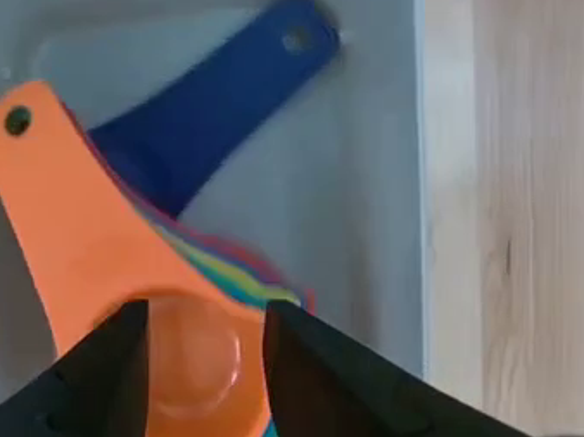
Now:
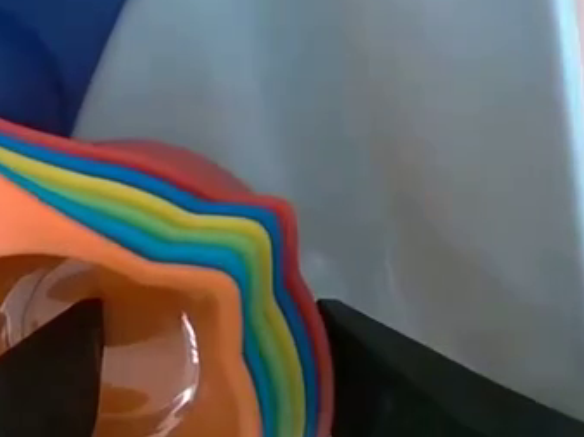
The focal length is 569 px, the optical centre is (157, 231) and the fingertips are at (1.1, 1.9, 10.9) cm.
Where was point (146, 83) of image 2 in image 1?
[229, 204]
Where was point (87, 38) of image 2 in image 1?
[203, 172]
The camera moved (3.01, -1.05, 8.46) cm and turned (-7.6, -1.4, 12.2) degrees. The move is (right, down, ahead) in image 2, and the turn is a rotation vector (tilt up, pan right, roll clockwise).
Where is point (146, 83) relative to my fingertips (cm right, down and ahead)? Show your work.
Match in image 1: (229, 204)
Lens distortion: small
With the camera's turn undone = (229, 204) rotated by (7.6, 1.4, -12.2) degrees = (229, 111)
Parallax in x = 229 − 146 = 83 px
Pixels from centre = 229 − 157 = 72 px
Depth = (focal length × move right − pixels from centre × move ahead) ÷ parallax = (569 × 3.01 − 72 × 8.46) ÷ 83 = (1712.69 − 609.12) ÷ 83 = 1103.57 ÷ 83 = 13.3 cm
Right of the camera = (x − centre x) × depth ÷ focal length = (146 − 157) × 13.3 ÷ 569 = -0.3 cm
Down from the camera = (y − centre y) × depth ÷ focal length = (83 − 231) × 13.3 ÷ 569 = -3.5 cm
From the fingertips = (right, down, depth) − fingertips = (-0.3, -3.5, 13.3) − (1.1, 1.9, 10.9) = (-1.4, -5.4, 2.4) cm
Is that point where the fingertips would close? no
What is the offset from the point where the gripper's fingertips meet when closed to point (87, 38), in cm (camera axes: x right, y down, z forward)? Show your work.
Match in image 1: (203, 172)
Lens distortion: small
With the camera's turn undone = (203, 172) rotated by (7.6, 1.4, -12.2) degrees = (196, 84)
Parallax in x = 196 − 87 = 109 px
Pixels from centre = 196 − 157 = 39 px
Depth = (focal length × move right − pixels from centre × move ahead) ÷ parallax = (569 × 3.01 − 39 × 8.46) ÷ 109 = (1712.69 − 329.94) ÷ 109 = 1382.75 ÷ 109 = 12.7 cm
Right of the camera = (x − centre x) × depth ÷ focal length = (87 − 157) × 12.7 ÷ 569 = -1.6 cm
Down from the camera = (y − centre y) × depth ÷ focal length = (38 − 231) × 12.7 ÷ 569 = -4.3 cm
From the fingertips = (right, down, depth) − fingertips = (-1.6, -4.3, 12.7) − (1.1, 1.9, 10.9) = (-2.7, -6.2, 1.8) cm
Is that point where the fingertips would close? no
